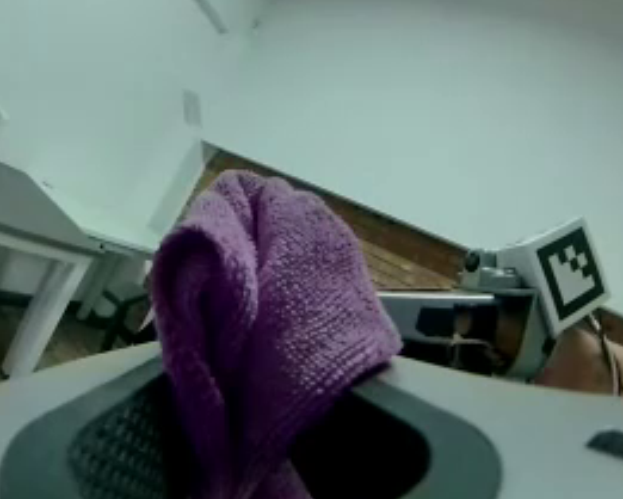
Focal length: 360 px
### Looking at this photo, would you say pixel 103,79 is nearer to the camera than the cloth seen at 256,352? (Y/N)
N

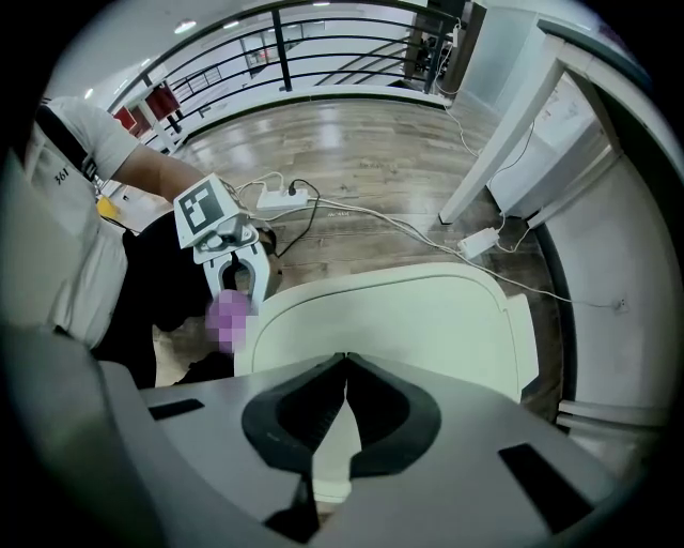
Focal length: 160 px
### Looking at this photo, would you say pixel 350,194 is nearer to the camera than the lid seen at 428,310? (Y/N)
N

